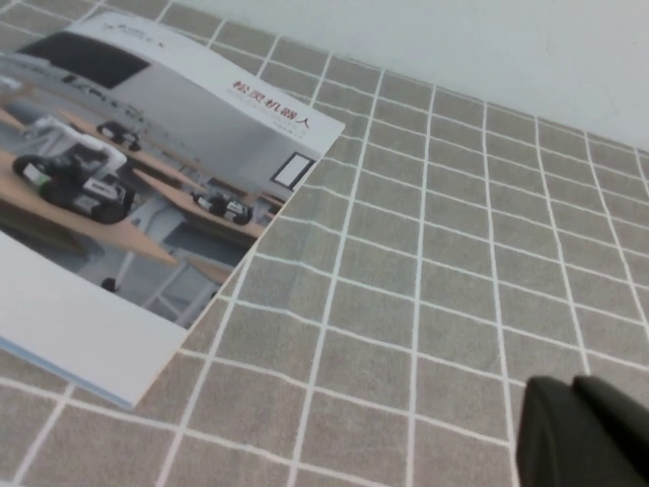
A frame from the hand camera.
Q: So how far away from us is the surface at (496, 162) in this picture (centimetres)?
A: Roughly 48.5 cm from the viewpoint.
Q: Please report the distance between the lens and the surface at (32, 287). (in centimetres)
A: I'd estimate 27.7 cm.
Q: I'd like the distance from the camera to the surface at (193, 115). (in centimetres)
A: About 40.8 cm from the camera.
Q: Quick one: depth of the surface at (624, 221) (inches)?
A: I'd estimate 18.5 in.
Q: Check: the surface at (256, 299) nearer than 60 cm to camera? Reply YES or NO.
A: YES
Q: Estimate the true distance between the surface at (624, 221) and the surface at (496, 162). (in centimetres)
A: They're about 10.5 cm apart.
